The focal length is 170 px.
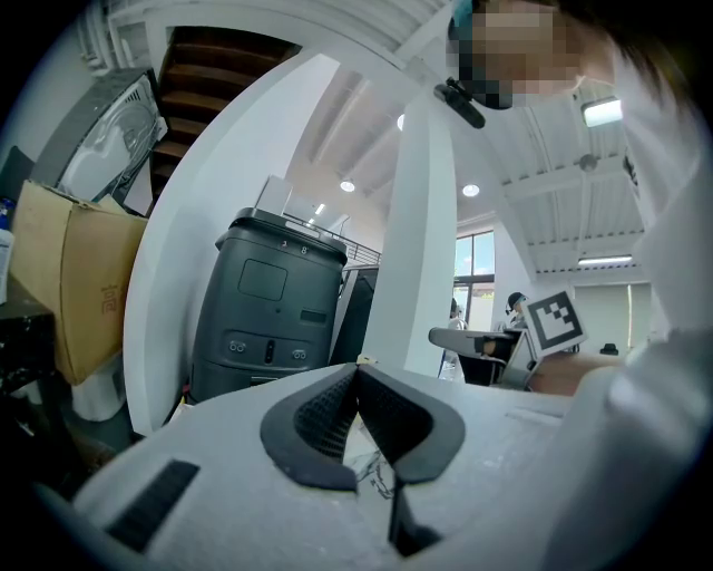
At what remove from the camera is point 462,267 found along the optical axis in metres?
5.558

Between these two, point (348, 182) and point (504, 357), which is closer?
point (504, 357)

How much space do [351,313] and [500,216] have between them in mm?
2434

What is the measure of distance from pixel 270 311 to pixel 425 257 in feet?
1.875

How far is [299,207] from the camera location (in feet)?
17.988

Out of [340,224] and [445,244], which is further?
[340,224]

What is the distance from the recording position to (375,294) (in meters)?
0.706

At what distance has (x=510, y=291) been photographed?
3.888 meters

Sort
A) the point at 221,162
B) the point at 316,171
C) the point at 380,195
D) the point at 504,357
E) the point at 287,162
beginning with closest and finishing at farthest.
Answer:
the point at 504,357 → the point at 221,162 → the point at 287,162 → the point at 316,171 → the point at 380,195

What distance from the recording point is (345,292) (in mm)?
1077

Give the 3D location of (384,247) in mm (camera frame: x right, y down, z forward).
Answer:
(122, -159, 738)

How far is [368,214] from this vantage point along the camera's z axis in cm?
661.0

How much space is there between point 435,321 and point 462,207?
639.9cm

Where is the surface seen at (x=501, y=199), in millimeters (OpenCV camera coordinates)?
(1779, -1030, 1574)

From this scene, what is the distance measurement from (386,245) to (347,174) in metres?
6.303

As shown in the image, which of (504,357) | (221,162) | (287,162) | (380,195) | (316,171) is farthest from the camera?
(380,195)

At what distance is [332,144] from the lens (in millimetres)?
4607

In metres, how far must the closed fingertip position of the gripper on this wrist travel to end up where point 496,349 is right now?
0.157

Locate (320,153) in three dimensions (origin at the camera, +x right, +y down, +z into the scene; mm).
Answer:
(-1269, -4397, 4843)

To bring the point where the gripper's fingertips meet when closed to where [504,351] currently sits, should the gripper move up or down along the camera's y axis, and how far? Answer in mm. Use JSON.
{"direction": "down", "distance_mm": 24}

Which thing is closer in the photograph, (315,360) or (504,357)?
(504,357)

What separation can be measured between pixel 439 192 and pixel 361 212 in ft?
20.889

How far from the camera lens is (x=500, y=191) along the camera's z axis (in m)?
1.489

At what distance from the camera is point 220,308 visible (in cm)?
48.6

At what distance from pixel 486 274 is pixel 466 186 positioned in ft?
9.658

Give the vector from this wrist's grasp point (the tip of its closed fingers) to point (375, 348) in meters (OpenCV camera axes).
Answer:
(0.061, 0.196, 0.499)

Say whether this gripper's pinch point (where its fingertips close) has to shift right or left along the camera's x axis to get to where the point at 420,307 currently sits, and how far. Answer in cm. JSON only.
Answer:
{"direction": "right", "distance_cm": 18.9}
